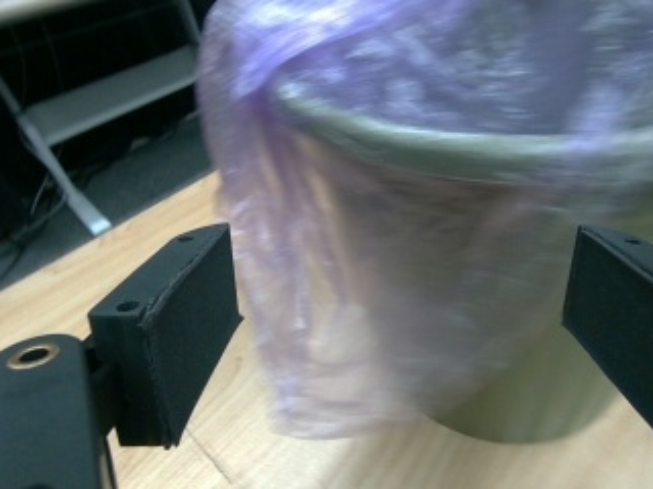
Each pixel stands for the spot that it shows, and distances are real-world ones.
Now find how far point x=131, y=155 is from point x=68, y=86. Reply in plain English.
About 0.37 m.
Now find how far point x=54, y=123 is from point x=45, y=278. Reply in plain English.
About 1.57 m.
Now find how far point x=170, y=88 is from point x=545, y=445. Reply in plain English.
About 2.06 m.
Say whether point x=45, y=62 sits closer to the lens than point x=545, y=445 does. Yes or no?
No.
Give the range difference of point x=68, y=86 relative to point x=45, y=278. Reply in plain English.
Just about 1.40 m.
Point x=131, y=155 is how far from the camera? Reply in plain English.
Approximately 2.10 m.
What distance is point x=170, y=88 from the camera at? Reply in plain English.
Maybe 1.97 m.
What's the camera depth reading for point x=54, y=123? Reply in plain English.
Around 1.73 m.
